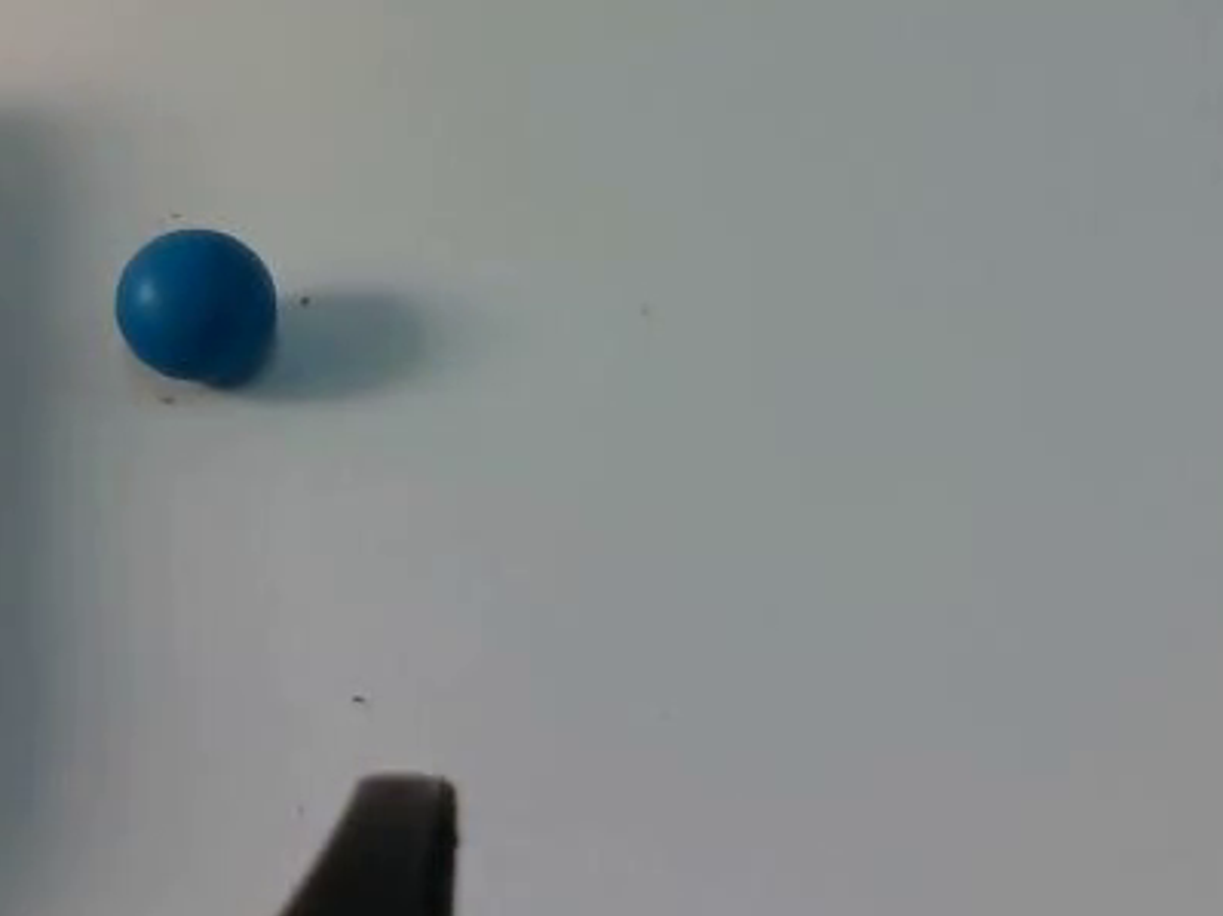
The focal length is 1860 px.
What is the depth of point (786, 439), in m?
0.484
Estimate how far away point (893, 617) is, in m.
0.444
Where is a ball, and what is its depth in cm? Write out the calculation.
Pixel: (197, 304)
Edges: (114, 309), (277, 309)
Span in pixels = 277 − 114 = 163 px
True span ≈ 4.3 cm
Distance = focal length × true span / span in pixels = 1860 × 4.3 / 163 = 49.1 cm
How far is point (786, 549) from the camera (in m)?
0.461
